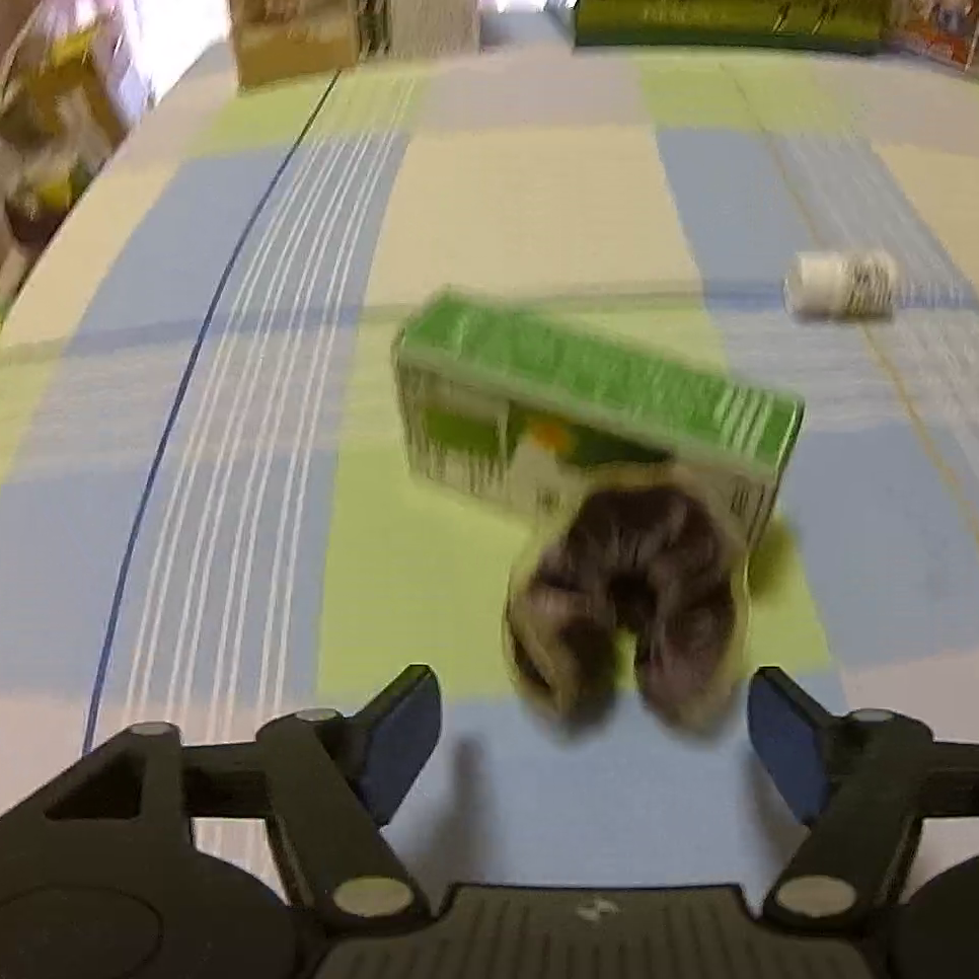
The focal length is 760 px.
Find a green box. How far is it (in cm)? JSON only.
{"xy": [513, 402], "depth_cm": 20.0}
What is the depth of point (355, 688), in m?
0.197
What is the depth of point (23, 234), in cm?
80.5
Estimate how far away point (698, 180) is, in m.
0.381
